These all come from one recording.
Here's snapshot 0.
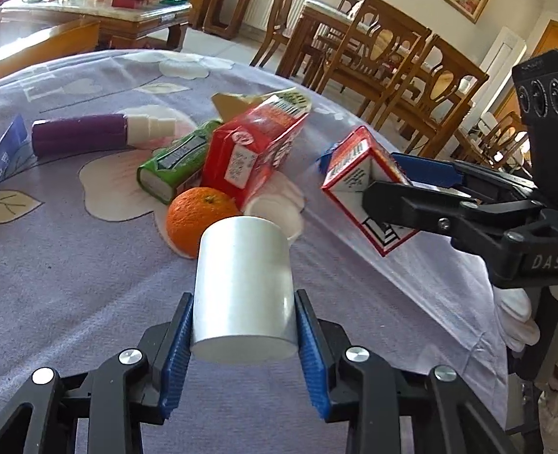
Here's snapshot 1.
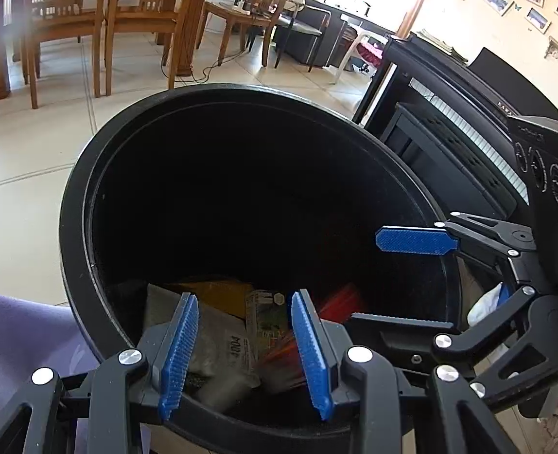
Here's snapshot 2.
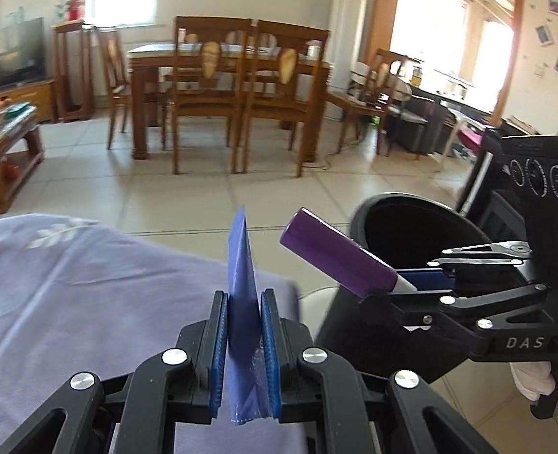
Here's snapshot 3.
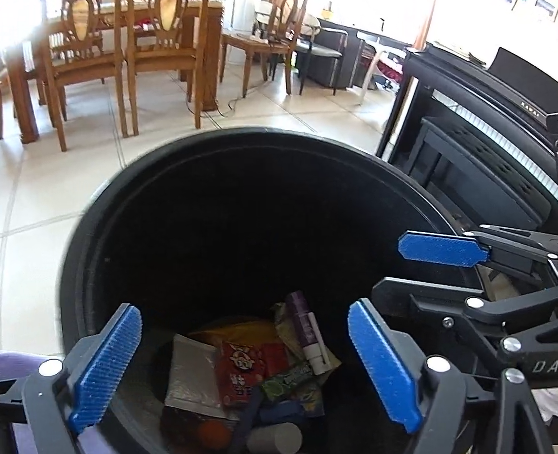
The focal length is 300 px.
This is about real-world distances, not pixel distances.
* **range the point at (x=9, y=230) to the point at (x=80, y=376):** 53.9 in
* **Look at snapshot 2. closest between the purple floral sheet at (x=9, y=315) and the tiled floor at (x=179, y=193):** the purple floral sheet
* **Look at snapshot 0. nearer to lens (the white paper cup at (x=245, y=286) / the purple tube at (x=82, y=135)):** the white paper cup
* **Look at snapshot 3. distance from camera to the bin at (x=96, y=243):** 5.8 in
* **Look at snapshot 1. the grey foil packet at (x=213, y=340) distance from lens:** 13.2 in
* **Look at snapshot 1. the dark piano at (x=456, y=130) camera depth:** 51.7 in
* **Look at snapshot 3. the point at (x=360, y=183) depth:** 10.8 in
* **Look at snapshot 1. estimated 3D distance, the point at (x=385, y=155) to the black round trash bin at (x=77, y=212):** 10.3 in
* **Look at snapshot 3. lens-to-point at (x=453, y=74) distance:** 43.4 in
